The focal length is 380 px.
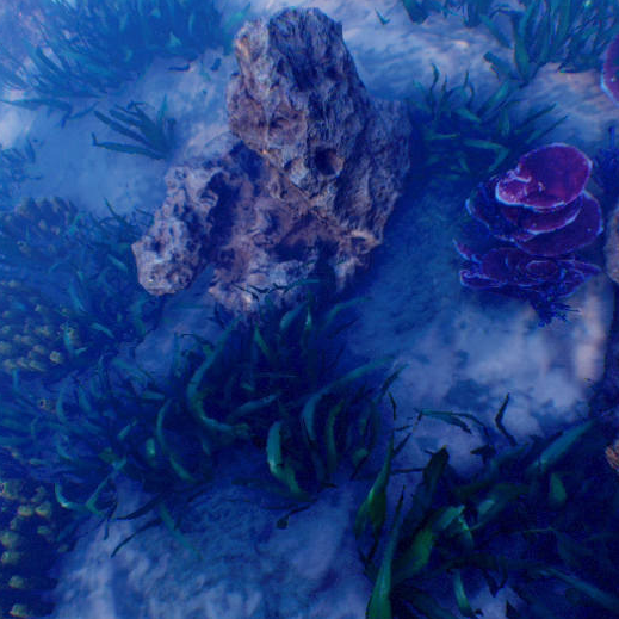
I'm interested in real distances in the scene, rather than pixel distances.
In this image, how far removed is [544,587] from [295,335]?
11.4ft

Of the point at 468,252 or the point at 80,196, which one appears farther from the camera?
the point at 80,196

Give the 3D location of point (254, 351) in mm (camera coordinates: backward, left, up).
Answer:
(-4293, 621, -480)

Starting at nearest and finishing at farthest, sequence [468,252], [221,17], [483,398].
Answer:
[483,398], [468,252], [221,17]

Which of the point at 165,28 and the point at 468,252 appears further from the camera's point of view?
the point at 165,28

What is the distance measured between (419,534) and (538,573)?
1495mm

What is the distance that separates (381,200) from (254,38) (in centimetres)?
200

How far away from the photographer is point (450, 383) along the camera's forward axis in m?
4.32

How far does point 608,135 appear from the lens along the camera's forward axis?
4302 millimetres

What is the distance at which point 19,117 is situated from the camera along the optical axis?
815cm

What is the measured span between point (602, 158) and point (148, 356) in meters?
6.10

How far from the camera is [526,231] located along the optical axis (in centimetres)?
416

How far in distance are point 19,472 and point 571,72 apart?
28.9ft

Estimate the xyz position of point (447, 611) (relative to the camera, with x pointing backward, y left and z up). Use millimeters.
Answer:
(-2344, -886, -1936)

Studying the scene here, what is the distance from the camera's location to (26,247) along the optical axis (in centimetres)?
605

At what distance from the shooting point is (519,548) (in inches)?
124

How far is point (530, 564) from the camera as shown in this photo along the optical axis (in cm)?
289

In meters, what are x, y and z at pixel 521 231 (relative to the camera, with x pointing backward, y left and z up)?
(-4.17, -2.29, 0.82)

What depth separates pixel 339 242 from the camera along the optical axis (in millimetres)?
4885

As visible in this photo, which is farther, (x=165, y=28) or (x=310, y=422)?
(x=165, y=28)

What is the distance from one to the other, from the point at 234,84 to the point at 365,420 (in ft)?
11.7

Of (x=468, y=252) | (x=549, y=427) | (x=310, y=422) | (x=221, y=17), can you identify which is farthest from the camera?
(x=221, y=17)

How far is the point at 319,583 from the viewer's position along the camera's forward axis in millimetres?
2896
